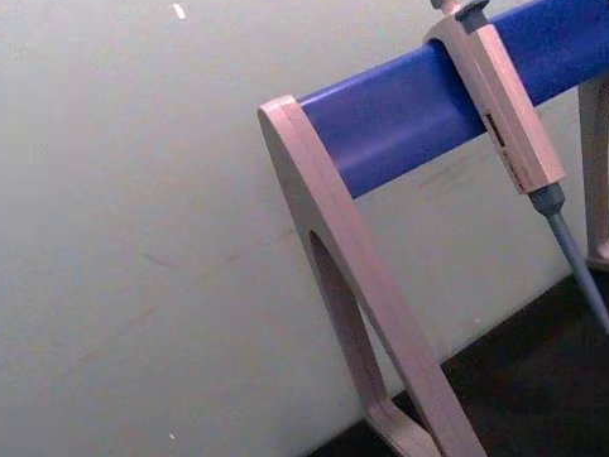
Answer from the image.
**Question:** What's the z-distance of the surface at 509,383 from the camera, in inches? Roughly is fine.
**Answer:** Roughly 14 in.

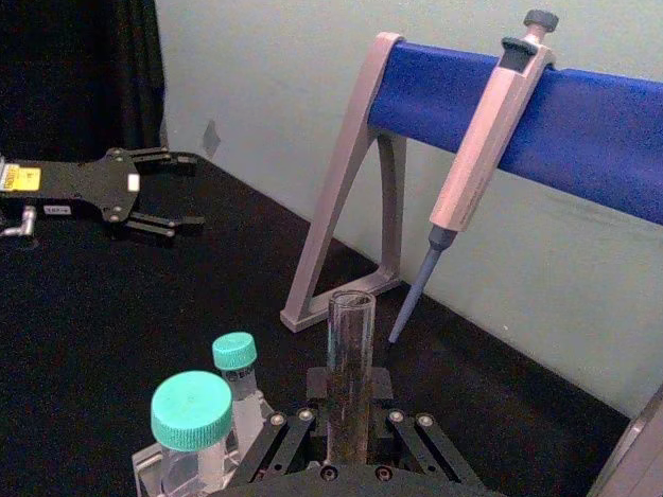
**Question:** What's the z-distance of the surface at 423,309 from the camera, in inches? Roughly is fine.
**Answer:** Roughly 19 in.

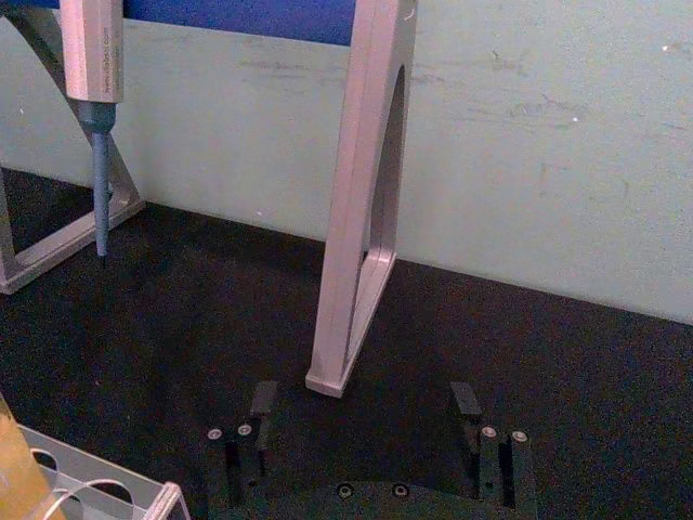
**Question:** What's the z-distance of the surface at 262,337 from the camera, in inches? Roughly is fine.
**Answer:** Roughly 13 in.

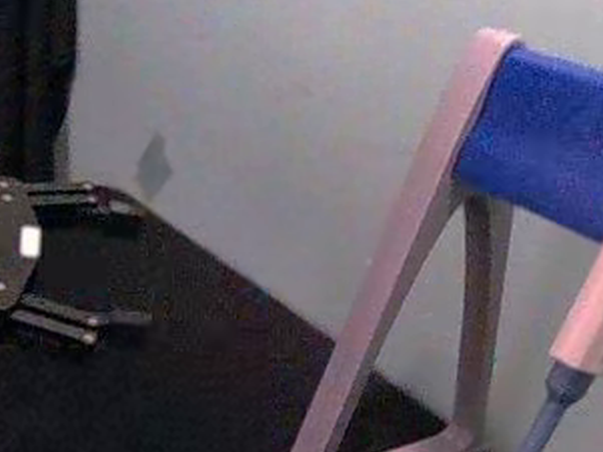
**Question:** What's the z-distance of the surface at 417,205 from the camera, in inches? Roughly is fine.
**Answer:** Roughly 15 in.

